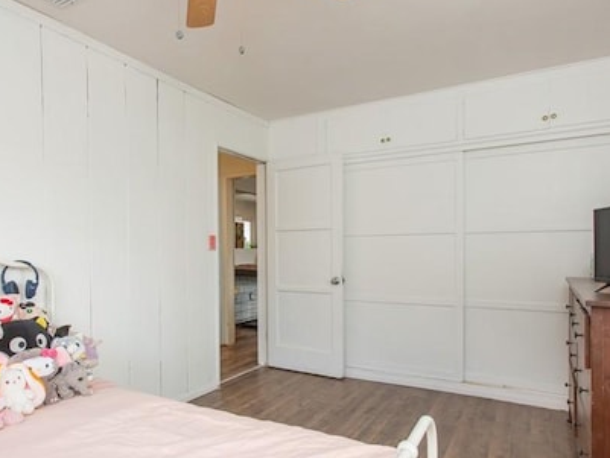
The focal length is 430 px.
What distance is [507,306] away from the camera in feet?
11.8

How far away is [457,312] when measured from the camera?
374 centimetres

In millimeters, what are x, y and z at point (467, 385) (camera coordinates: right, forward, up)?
(1333, 3638, -1310)

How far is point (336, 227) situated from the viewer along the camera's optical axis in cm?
406

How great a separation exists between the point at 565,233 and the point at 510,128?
2.95 feet

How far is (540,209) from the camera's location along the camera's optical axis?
3532mm

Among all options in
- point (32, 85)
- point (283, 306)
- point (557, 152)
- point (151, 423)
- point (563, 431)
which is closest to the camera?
point (151, 423)

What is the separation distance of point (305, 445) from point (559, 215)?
9.60 feet

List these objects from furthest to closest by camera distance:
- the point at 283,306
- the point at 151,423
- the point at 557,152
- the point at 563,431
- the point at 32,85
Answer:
the point at 283,306
the point at 557,152
the point at 563,431
the point at 32,85
the point at 151,423

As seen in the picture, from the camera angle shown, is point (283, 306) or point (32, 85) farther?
point (283, 306)

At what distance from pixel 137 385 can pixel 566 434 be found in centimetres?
287

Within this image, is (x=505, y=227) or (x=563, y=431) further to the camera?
(x=505, y=227)

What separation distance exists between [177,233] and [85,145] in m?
0.97

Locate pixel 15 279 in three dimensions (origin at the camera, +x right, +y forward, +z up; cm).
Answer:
(-156, 217, -27)

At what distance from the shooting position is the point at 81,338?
1995 millimetres

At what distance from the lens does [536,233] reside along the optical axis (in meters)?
3.54

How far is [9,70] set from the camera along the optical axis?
7.20 feet

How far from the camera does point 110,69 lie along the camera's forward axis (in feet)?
9.12

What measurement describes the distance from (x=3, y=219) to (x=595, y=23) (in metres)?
3.53

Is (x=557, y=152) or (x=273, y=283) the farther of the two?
(x=273, y=283)

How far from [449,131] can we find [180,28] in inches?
90.9

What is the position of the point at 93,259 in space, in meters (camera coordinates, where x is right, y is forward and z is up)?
(-1.34, 2.59, -0.19)

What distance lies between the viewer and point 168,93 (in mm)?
3238
